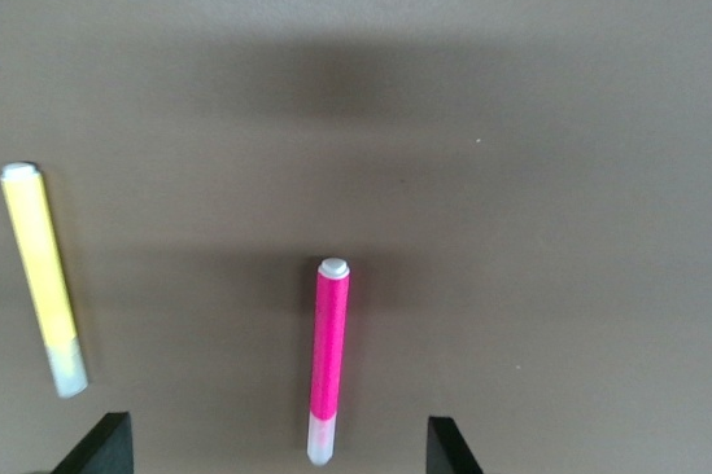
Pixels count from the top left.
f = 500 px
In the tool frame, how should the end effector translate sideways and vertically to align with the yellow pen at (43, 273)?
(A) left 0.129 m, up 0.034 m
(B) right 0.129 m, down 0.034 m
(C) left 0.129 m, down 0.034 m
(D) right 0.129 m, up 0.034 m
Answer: (A)
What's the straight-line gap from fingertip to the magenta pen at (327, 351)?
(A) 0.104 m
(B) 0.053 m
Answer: (A)
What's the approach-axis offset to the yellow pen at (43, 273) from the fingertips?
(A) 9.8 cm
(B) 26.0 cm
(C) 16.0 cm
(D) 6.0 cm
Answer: (A)
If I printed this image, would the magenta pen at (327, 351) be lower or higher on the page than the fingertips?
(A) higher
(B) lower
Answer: (A)
